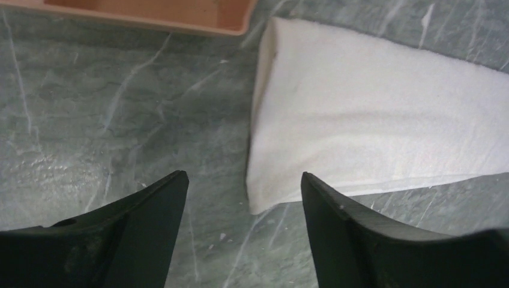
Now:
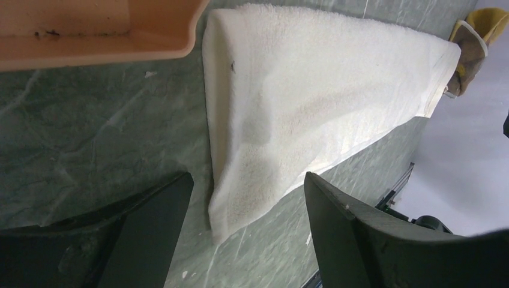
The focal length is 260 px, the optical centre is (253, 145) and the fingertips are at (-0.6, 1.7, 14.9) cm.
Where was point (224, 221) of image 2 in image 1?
[260, 192]
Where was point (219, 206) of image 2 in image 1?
[255, 178]
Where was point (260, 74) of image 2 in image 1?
[299, 70]
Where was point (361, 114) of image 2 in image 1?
[419, 143]
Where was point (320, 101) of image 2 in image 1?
[364, 113]
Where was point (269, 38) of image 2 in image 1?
[310, 44]
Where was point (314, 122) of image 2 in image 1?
[354, 128]
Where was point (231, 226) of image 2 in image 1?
[266, 198]
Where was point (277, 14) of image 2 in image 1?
[320, 29]
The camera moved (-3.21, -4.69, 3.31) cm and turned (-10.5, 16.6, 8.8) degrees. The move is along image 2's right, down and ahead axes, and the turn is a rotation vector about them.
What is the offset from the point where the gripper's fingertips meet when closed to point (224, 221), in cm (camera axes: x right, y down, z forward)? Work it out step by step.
Same point in image 1: (260, 192)
Lens distortion: small
Corrected for the turn = (260, 192) rotated by (10.5, -16.6, -8.8) degrees = (187, 149)
Shift in y = 149 - 221 = -72 px
Pixels from centre = 149 - 145 = 4 px
Depth = (focal length · move down - pixels from centre · move ahead) / shift = (260 · (-4.69) - 4 · 3.31) / (-72) = (-1219.4 - 13.24) / (-72) = -1232.64 / (-72) = 17.1 cm
Right of the camera = (x - centre x) · depth / focal length = (224 - 253) · 17.1 / 260 = -1.9 cm
Down from the camera = (y - centre y) · depth / focal length = (221 - 145) · 17.1 / 260 = 5.0 cm
Offset = (right, down, depth) - fingertips = (-1.9, 5.0, 17.1) - (-0.6, 1.7, 14.9) = (-1.3, 3.3, 2.2) cm
Would closing now pinch that exact spot? no
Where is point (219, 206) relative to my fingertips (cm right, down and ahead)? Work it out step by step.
Same point in image 1: (255, 178)
Lens distortion: small
Corrected for the turn = (255, 178) rotated by (10.5, -16.6, -8.8) degrees = (180, 136)
Shift in y = 136 - 206 = -70 px
Pixels from centre = 136 - 145 = -9 px
Depth = (focal length · move down - pixels from centre · move ahead) / shift = (260 · (-4.69) - (-9) · 3.31) / (-70) = (-1219.4 - (-29.79)) / (-70) = -1189.61 / (-70) = 17.0 cm
Right of the camera = (x - centre x) · depth / focal length = (219 - 253) · 17.0 / 260 = -2.2 cm
Down from the camera = (y - centre y) · depth / focal length = (206 - 145) · 17.0 / 260 = 4.0 cm
Offset = (right, down, depth) - fingertips = (-2.2, 4.0, 17.0) - (-0.6, 1.7, 14.9) = (-1.6, 2.3, 2.1) cm
Would closing now pinch that exact spot? no
